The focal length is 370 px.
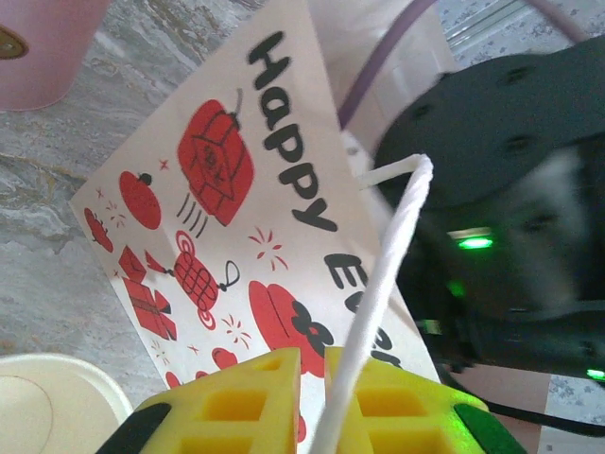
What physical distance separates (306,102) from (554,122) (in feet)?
0.221

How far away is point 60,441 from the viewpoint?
0.216 metres

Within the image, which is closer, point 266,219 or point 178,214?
point 266,219

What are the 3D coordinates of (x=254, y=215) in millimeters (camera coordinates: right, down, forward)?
(-21, -5, 152)

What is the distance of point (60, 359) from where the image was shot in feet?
0.493

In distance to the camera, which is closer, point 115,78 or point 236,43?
point 236,43

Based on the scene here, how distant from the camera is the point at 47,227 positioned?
0.912ft

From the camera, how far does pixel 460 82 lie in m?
0.108

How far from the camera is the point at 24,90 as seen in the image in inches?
10.14

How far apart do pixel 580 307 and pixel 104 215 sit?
26.4 centimetres

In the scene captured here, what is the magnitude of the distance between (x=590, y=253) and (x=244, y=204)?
11.7 cm

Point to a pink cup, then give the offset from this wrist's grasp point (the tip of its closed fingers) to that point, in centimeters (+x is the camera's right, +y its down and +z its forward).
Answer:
[47, 48], offset (-16.0, -14.4, 13.2)

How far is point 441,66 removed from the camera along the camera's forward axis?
23.0cm

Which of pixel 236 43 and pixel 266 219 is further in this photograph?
pixel 266 219

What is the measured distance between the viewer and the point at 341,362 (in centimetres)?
7.6

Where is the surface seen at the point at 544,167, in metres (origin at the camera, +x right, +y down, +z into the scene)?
(0.050, -0.013, 0.077)

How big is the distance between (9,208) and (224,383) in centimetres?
28.1

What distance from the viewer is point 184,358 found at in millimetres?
262

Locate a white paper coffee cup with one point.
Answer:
[47, 408]
